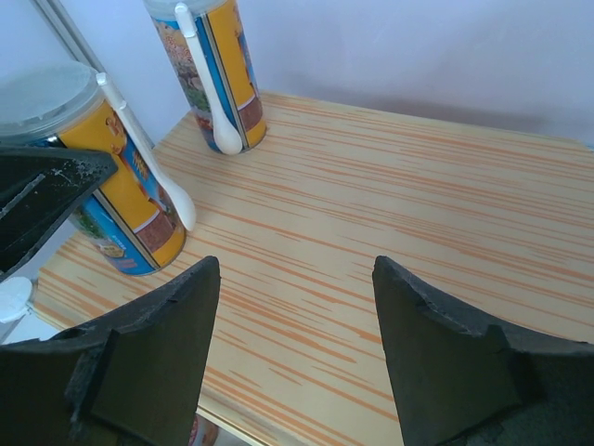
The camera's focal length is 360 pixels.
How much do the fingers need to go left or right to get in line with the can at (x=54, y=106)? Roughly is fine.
Left by 12 centimeters
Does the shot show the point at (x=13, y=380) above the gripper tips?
No
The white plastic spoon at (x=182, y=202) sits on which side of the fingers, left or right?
Left
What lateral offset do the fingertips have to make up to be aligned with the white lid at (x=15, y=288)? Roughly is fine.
Left by 22 centimeters
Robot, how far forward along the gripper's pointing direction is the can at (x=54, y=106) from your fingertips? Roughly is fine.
8 centimeters
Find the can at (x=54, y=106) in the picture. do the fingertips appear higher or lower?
Lower
